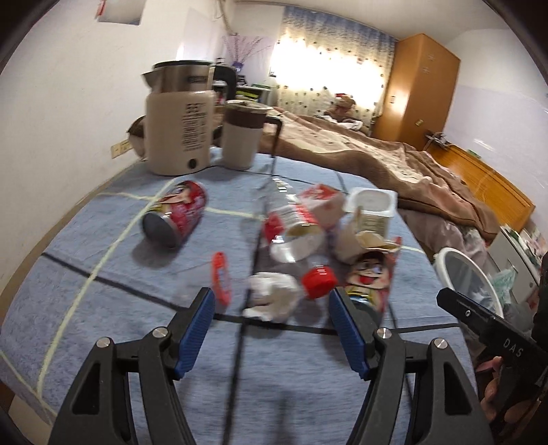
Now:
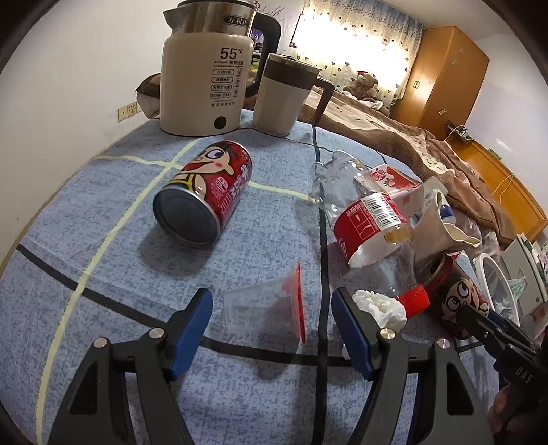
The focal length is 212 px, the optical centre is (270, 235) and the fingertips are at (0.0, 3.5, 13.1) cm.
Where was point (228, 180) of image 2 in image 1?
[186, 207]
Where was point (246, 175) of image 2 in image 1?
[200, 203]
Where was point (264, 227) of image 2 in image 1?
[214, 237]
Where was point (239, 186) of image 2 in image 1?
[195, 211]
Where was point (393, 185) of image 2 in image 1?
[321, 197]
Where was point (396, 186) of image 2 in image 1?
[323, 198]
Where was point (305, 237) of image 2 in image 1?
[244, 243]
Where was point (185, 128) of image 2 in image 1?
[165, 169]
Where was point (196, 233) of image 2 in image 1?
[166, 241]
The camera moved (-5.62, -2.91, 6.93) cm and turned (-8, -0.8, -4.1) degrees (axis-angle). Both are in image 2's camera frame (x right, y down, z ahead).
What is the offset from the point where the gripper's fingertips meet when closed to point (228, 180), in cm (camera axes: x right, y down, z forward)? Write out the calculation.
Match in image 1: (186, 207)
Lens distortion: too large to triangulate
Estimated depth ≈ 13.9 cm
Right of the camera ≈ -2.9 cm
Down from the camera ≈ -3.8 cm
Offset = (right, down, depth) - fingertips = (-2.9, -3.8, 13.9) - (0.0, 3.5, 13.1) = (-2.9, -7.3, 0.8) cm
Is that point where the fingertips would close? no
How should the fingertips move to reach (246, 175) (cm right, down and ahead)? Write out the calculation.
Match in image 1: (200, 203)
Lens distortion: too large to triangulate
Estimated depth ≈ 16.4 cm
Right of the camera ≈ -2.0 cm
Down from the camera ≈ -4.8 cm
Offset = (right, down, depth) - fingertips = (-2.0, -4.8, 16.4) - (0.0, 3.5, 13.1) = (-2.0, -8.3, 3.3) cm
Is that point where the fingertips would close? no
